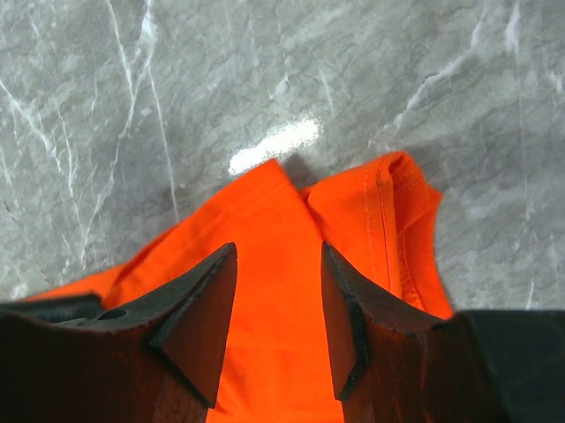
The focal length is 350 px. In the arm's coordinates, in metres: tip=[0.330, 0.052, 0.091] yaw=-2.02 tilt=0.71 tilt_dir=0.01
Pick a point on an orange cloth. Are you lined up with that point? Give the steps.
Orange cloth: at (373, 211)
Going straight down, the gripper lands at: (316, 219)
Gap right in the image: about 0.033 m
Gap up in the image: about 0.010 m
Image right, in the arm's axes = (cos(yaw), sin(yaw)) = (cos(-2.02), sin(-2.02)) = (-0.434, -0.901)
Image up, in the arm's axes = (-sin(yaw), cos(yaw)) = (0.901, -0.434)
Move = gap right * image right + gap up * image up = 0.033 * (-0.434, -0.901) + 0.010 * (0.901, -0.434) = (-0.005, -0.034) m
New position = tip + move = (0.330, 0.052) + (-0.005, -0.034) = (0.325, 0.018) m
Distance to move = sqrt((-0.005)^2 + (-0.034)^2) = 0.034 m
Lined up (within 0.02 m)? 0.034 >= 0.02, so no
